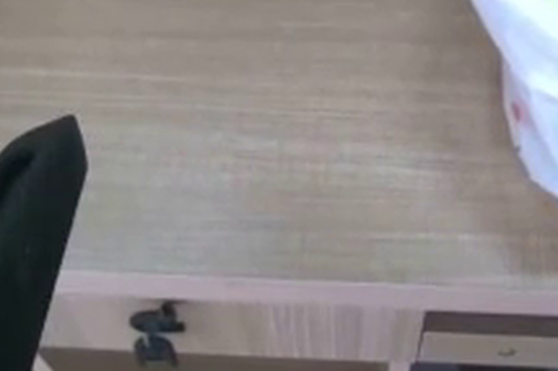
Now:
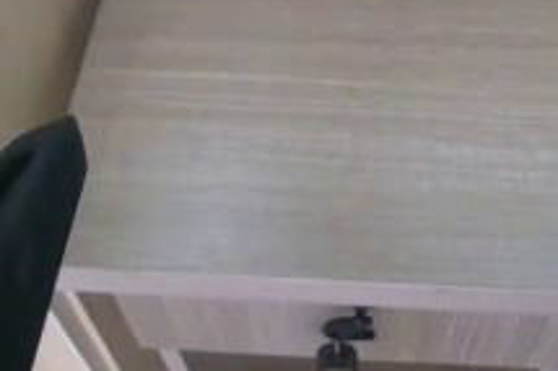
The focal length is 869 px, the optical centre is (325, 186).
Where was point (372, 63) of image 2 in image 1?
[192, 58]
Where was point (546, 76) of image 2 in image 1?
[363, 69]
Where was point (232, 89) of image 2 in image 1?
[49, 85]
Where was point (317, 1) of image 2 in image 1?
out of view
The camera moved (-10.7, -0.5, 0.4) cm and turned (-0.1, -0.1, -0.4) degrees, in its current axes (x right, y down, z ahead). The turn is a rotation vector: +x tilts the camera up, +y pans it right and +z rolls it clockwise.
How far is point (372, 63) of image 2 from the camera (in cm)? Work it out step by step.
Match in image 1: (192, 58)
Lens distortion: small
Without the rotation = (192, 58) rotated by (0.1, 0.1, 0.4) degrees = (194, 56)
Parallax in x = 194 - 372 = -178 px
Pixels from centre = 194 - 325 = -131 px
Depth = (focal length * move right - pixels from centre * move ahead) / parallax = (869 * (-10.7) - (-131) * 0.4) / (-178) = (-9298.3 - (-52.4)) / (-178) = -9245.9 / (-178) = 51.9 cm
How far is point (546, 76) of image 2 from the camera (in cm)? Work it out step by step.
Match in image 1: (363, 69)
Lens distortion: small
Without the rotation = (363, 69) rotated by (0.1, 0.1, 0.4) degrees = (365, 68)
Parallax in x = 365 - 546 = -181 px
Pixels from centre = 365 - 325 = 40 px
Depth = (focal length * move right - pixels from centre * move ahead) / parallax = (869 * (-10.7) - 40 * 0.4) / (-181) = (-9298.3 - 16) / (-181) = -9314.3 / (-181) = 51.5 cm
